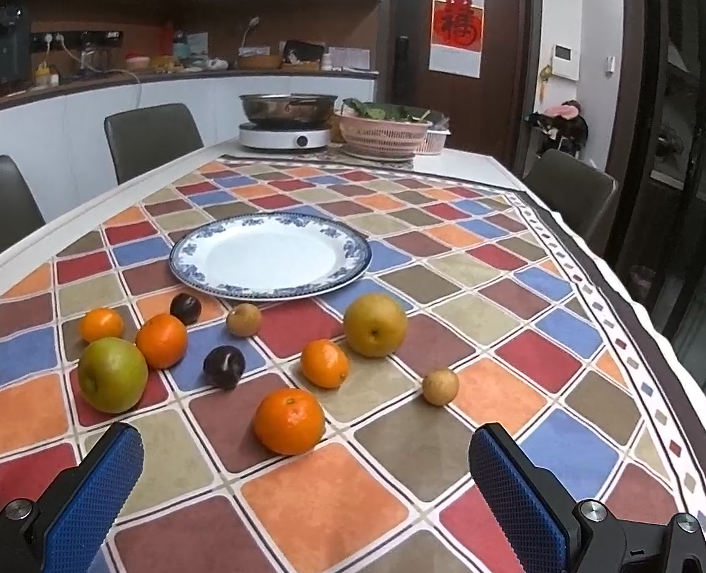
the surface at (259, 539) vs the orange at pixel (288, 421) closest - the surface at (259, 539)
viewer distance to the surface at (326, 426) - 234 millimeters
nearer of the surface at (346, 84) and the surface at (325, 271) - the surface at (325, 271)
